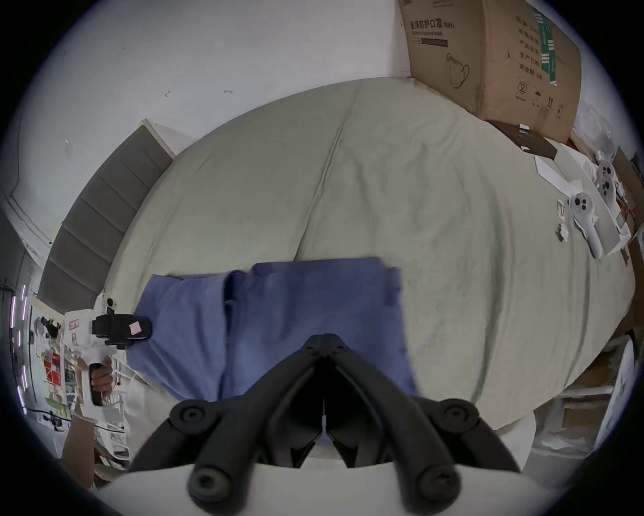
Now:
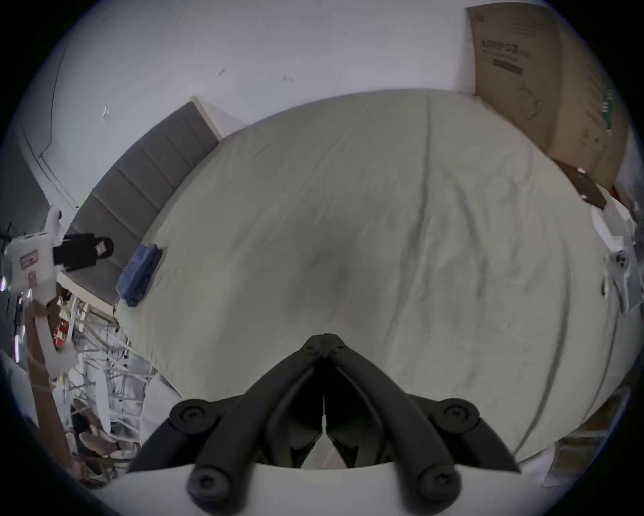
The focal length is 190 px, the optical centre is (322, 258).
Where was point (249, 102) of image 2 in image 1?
[195, 117]
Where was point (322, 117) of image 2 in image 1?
[256, 123]
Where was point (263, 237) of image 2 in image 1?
[196, 240]
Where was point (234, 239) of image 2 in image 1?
[177, 246]
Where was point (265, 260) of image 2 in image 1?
[196, 258]
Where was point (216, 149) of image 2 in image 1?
[169, 168]
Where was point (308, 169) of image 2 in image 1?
[233, 175]
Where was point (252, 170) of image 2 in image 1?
[193, 183]
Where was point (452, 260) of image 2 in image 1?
[339, 228]
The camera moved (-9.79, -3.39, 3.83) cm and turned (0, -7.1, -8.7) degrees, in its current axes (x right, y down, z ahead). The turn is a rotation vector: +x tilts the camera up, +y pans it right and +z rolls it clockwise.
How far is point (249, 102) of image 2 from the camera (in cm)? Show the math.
Same point in image 1: (195, 117)
Lens distortion: too large to triangulate
Estimated depth ≈ 79.5 cm
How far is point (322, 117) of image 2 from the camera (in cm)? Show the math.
Same point in image 1: (256, 123)
Lens distortion: too large to triangulate
Estimated depth ≈ 55.4 cm
